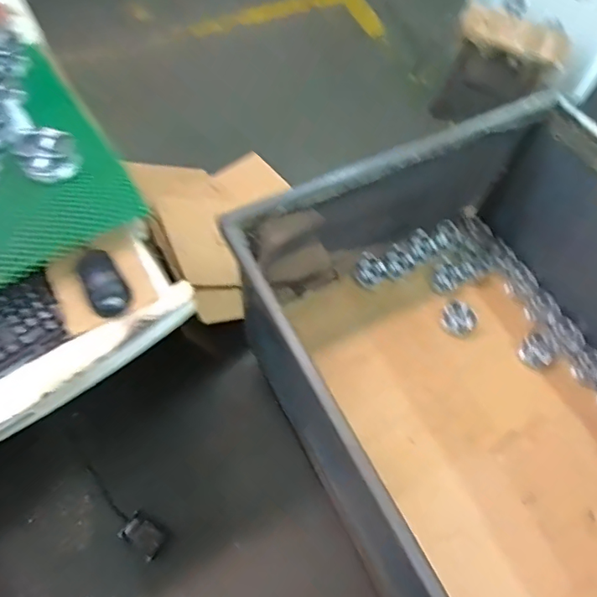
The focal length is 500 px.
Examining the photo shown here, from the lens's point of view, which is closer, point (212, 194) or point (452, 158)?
point (452, 158)

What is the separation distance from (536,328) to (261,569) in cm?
86.2

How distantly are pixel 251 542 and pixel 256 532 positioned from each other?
0.03 meters

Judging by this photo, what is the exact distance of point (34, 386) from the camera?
0.68 m

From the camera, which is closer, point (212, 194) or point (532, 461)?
point (532, 461)

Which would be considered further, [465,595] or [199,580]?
[199,580]

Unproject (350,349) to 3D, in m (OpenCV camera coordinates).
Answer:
(0.121, 0.119, 1.175)

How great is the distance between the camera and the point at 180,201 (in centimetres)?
158.2

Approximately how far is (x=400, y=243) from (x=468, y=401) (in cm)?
42.9

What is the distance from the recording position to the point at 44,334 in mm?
730

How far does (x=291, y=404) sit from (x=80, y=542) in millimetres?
587

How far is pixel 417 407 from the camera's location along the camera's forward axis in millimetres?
1144

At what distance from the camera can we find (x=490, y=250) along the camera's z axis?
1322 mm

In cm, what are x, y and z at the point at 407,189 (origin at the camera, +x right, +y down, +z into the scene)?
(24.2, -24.2, 110.8)

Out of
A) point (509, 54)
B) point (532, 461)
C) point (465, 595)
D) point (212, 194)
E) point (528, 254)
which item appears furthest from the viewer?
point (509, 54)

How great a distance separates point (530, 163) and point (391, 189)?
361 mm

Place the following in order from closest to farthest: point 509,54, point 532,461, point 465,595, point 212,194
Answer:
point 465,595 < point 532,461 < point 212,194 < point 509,54

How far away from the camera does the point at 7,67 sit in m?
0.88

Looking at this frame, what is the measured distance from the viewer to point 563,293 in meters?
1.28

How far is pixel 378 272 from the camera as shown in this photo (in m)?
1.27

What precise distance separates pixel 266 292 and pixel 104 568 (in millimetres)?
814

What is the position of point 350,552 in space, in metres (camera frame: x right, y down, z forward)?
(0.113, 0.558, 1.103)

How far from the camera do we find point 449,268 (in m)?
1.30
